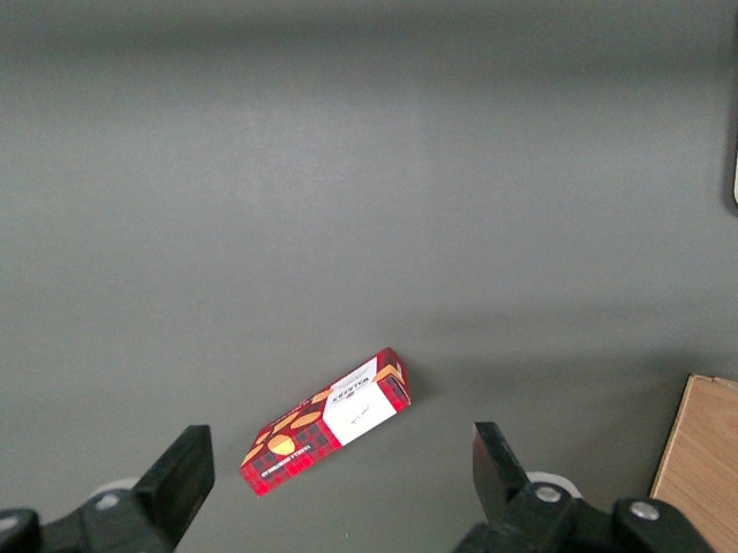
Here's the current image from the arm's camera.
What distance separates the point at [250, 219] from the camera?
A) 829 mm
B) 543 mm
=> B
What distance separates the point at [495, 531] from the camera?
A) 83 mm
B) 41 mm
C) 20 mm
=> A
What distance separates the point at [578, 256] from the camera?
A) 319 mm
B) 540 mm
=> B
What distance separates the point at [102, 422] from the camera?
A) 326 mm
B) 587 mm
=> B
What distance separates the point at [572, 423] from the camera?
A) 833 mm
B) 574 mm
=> B
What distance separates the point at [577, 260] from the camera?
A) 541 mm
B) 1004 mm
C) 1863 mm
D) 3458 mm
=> A
